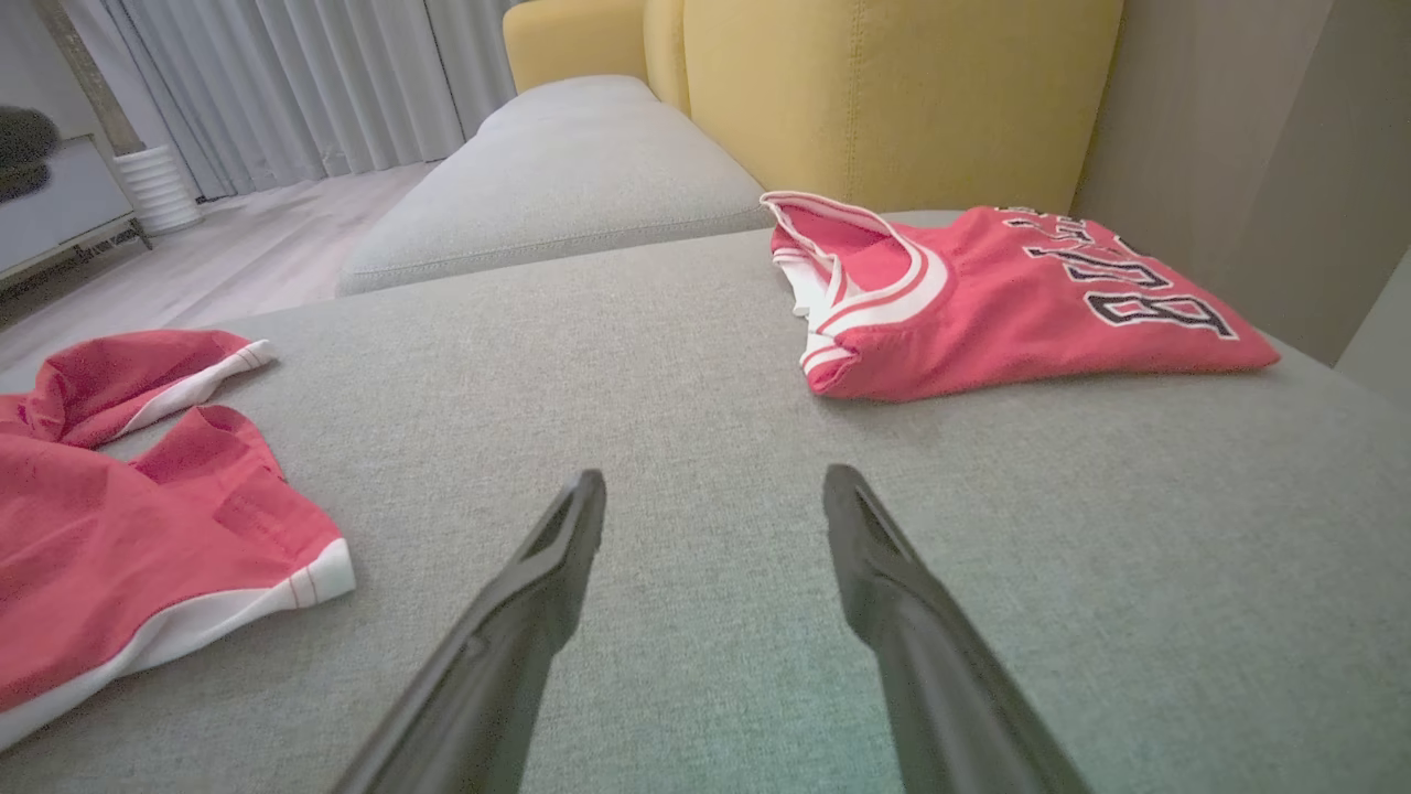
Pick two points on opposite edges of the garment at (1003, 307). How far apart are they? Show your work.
Physical size ≈ 22.1 cm
Edges: (795, 293), (1249, 325)
Apparent size = sqrt((1249 - 795)^2 + (325 - 293)^2) = 455 px
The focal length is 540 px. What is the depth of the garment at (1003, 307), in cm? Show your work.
Depth = focal length * physical size / apparent size = 540 * 22.1 / 455 = 26.2 cm
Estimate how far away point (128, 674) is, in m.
0.161
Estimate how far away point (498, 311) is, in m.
0.338
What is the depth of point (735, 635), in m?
0.168
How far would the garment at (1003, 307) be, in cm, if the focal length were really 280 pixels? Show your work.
Depth = focal length * physical size / apparent size = 280 * 22.1 / 455 = 13.6 cm
